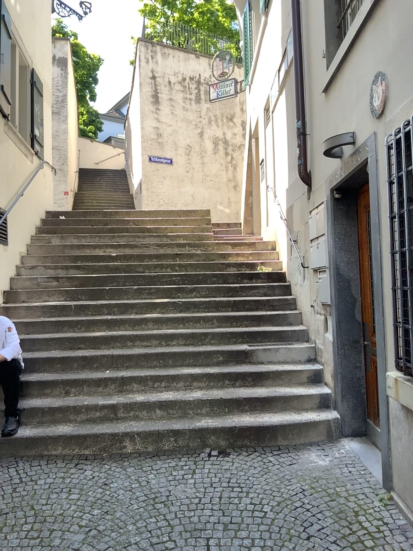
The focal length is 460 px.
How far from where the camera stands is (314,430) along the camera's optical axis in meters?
3.92

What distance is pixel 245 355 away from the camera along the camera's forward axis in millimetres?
4820

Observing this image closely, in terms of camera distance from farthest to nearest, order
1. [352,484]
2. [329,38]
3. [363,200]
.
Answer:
[329,38] > [363,200] > [352,484]

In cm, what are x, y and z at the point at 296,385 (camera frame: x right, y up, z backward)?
(85, -105, -434)

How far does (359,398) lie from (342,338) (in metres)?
0.54

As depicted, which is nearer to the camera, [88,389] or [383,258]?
[383,258]

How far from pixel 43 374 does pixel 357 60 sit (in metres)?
3.82

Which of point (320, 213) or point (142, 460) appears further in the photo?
point (320, 213)

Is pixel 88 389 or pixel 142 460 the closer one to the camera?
pixel 142 460

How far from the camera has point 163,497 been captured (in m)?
3.02

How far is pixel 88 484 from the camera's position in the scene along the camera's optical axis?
3215 mm

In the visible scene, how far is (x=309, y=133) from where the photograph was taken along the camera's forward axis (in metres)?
4.74

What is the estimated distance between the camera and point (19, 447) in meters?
3.63

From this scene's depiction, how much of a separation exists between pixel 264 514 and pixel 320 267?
8.06 feet

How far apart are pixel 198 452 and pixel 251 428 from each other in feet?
1.62

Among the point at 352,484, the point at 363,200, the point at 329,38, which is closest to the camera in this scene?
the point at 352,484

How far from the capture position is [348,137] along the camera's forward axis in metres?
3.41

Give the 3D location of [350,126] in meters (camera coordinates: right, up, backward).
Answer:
(1.05, 1.08, -3.37)

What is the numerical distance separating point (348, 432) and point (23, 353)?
3243 millimetres

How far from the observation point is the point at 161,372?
15.0 ft

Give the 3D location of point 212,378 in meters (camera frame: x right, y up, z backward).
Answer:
(0.06, -1.03, -4.52)

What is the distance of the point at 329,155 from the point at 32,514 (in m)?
3.48

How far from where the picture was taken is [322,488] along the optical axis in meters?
3.04
